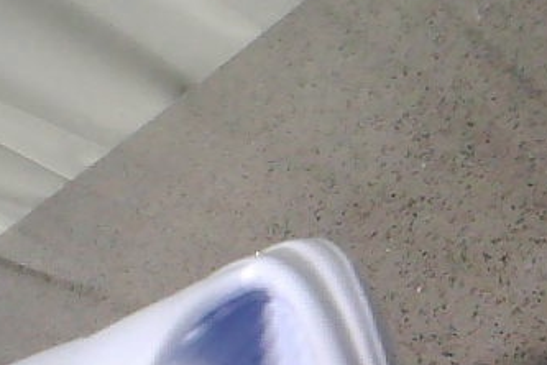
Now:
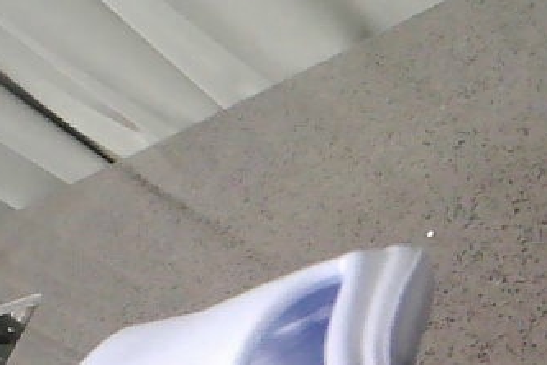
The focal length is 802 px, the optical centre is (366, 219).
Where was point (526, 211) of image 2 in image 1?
[325, 217]
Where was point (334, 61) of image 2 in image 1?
[160, 118]
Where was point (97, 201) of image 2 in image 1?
out of view
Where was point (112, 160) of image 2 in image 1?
out of view
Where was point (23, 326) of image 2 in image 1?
out of view
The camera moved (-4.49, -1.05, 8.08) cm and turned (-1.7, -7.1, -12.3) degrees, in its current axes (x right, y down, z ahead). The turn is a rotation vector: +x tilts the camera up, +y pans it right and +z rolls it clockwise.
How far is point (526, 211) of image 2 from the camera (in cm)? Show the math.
Same point in image 1: (325, 217)
Lens distortion: small
Without the rotation = (325, 217) rotated by (1.7, 7.1, 12.3) degrees = (428, 195)
Shift in x = 428 - 526 = -98 px
Pixels from centre = 428 - 366 = 62 px
Depth = (focal length * move right - pixels from centre * move ahead) / shift = (802 * (-4.49) - 62 * 8.08) / (-98) = (-3600.98 - 500.96) / (-98) = -4101.94 / (-98) = 41.9 cm
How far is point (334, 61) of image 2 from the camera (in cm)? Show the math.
Same point in image 1: (160, 118)
Lens distortion: small
Without the rotation = (160, 118) rotated by (1.7, 7.1, 12.3) degrees = (290, 66)
Shift in x = 290 - 334 = -44 px
Pixels from centre = 290 - 366 = -76 px
Depth = (focal length * move right - pixels from centre * move ahead) / shift = (802 * (-4.49) - (-76) * 8.08) / (-44) = (-3600.98 - (-614.08)) / (-44) = -2986.9 / (-44) = 67.9 cm
